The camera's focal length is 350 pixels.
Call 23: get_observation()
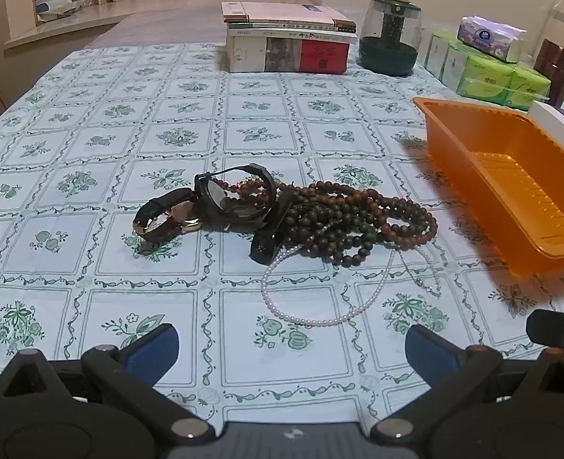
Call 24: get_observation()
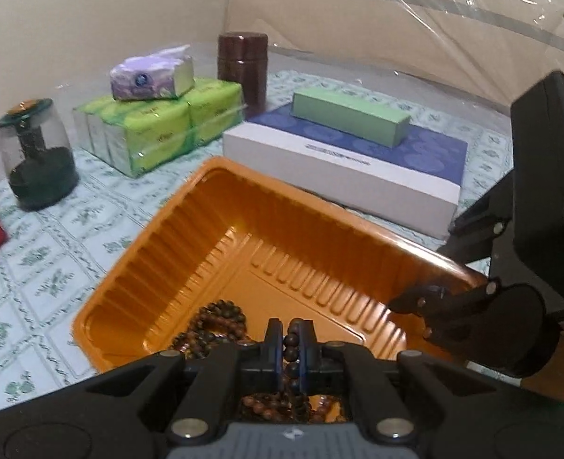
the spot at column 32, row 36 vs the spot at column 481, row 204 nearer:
the spot at column 481, row 204
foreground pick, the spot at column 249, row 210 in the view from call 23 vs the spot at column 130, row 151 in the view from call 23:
the spot at column 249, row 210 in the view from call 23
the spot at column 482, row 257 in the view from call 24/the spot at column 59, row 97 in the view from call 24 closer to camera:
the spot at column 482, row 257 in the view from call 24
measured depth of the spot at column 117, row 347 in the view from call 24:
26.5 centimeters
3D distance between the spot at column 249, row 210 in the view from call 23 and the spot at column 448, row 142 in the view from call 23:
21.8 centimeters
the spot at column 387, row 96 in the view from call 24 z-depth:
94.2 centimeters
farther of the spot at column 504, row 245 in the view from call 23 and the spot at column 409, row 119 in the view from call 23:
the spot at column 409, row 119 in the view from call 23
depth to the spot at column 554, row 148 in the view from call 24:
8.9 centimeters
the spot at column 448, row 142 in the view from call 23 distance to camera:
33.0 centimeters
